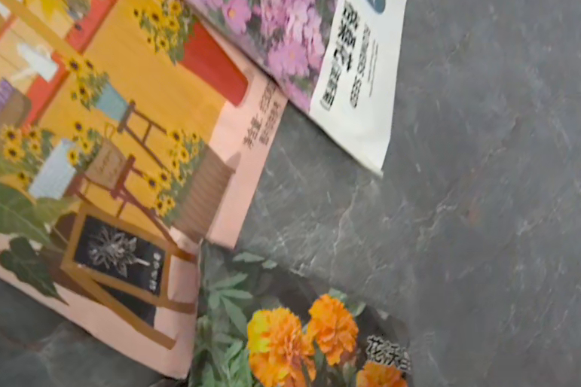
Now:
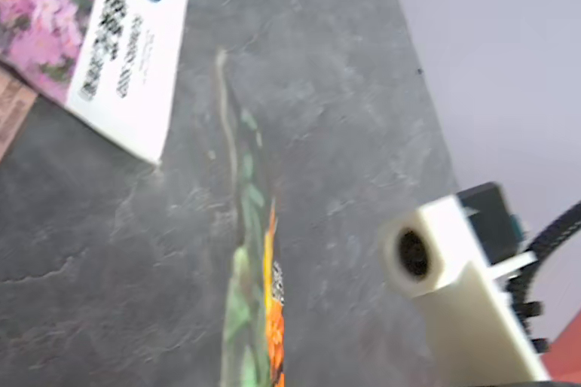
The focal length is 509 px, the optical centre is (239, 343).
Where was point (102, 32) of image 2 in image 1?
[340, 43]
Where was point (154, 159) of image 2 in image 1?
[377, 169]
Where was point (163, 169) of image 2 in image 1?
[380, 180]
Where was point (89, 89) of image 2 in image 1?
[328, 98]
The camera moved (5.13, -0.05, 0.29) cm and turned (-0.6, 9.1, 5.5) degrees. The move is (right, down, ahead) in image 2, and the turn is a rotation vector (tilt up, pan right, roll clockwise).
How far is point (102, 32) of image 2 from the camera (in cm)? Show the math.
Match in image 1: (340, 43)
Lens distortion: small, but non-square pixels can throw off triangulation
Depth ≈ 20.3 cm
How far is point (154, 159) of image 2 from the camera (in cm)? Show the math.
Match in image 1: (377, 169)
Lens distortion: small, but non-square pixels can throw off triangulation
Depth ≈ 21.3 cm
